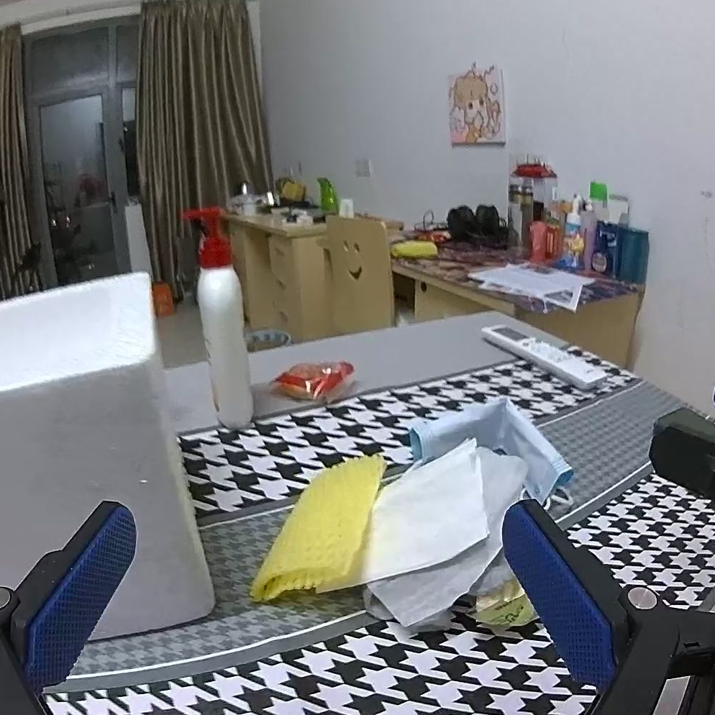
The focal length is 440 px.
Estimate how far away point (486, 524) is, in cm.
19.4
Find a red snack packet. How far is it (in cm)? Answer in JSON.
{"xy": [308, 381], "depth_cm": 45.0}
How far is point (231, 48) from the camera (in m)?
3.047
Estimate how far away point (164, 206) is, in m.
3.393
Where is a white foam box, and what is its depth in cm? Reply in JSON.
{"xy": [28, 411], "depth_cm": 14.3}
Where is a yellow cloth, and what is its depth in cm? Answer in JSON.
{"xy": [316, 547], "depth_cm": 22.4}
